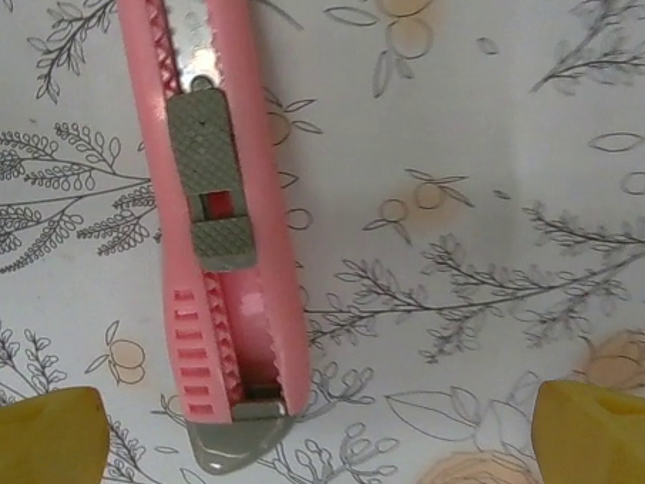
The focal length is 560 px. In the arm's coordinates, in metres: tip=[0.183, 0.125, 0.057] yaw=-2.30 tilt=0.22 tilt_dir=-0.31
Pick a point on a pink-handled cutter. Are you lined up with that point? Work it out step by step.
Pink-handled cutter: at (235, 333)
Spot straight below the gripper: (336, 296)
Error right in the image ≈ -0.024 m
Error up in the image ≈ -0.006 m
Image right, in the arm's axes = (cos(yaw), sin(yaw)) = (cos(-2.30), sin(-2.30)) = (-0.666, -0.746)
Image up, in the arm's axes = (-sin(yaw), cos(yaw)) = (0.746, -0.666)
Move = error right × image right + error up × image up = -0.024 × (-0.666, -0.746) + (-0.006) × (0.746, -0.666) = (0.012, 0.022) m
Target = tip + move = (0.183, 0.125) + (0.012, 0.022) = (0.195, 0.147) m
Distance to move = √(0.012² + 0.022²) = 0.025 m
Lined up (within 0.02 m)? 0.025 ≥ 0.02, so no
